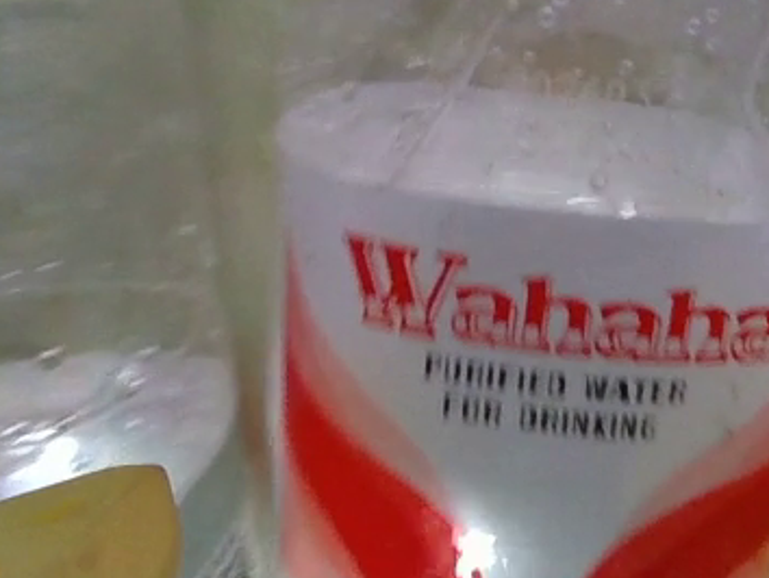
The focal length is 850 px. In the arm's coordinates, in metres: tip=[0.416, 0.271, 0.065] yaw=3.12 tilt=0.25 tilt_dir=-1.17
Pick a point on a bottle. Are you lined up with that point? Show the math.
Bottle: at (470, 526)
Spot straight below the gripper: (484, 500)
Offset right in the image ≈ 0.000 m
Offset up in the image ≈ 0.005 m, ignoring height (the point only appears below the landing spot because of the viewpoint)
Image right, in the arm's axes = (cos(yaw), sin(yaw)) = (cos(3.12), sin(3.12)) = (-1.000, 0.022)
Image up, in the arm's axes = (-sin(yaw), cos(yaw)) = (-0.022, -1.000)
Move = offset right * image right + offset up * image up = 0.000 * (-1.000, 0.022) + 0.005 * (-0.022, -1.000) = (0.000, -0.005) m
Target = tip + move = (0.416, 0.271) + (0.000, -0.005) = (0.416, 0.266) m
Distance to move = sqrt(0.000^2 + (-0.005)^2) = 0.005 m
Lined up (within 0.02 m)? 0.005 < 0.02, so yes
